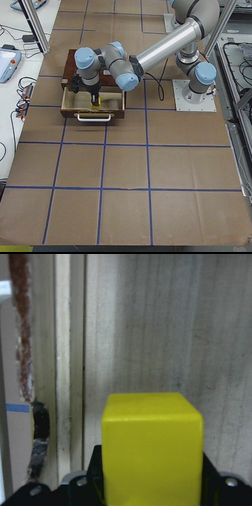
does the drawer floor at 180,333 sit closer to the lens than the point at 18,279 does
no

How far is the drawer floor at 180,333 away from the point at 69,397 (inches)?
roughly 3.5 inches

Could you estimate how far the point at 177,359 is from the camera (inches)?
roughly 6.8 inches

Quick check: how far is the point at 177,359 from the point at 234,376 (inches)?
roughly 1.7 inches

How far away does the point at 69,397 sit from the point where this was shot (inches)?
roughly 6.5 inches

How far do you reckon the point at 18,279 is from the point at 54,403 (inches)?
roughly 3.1 inches

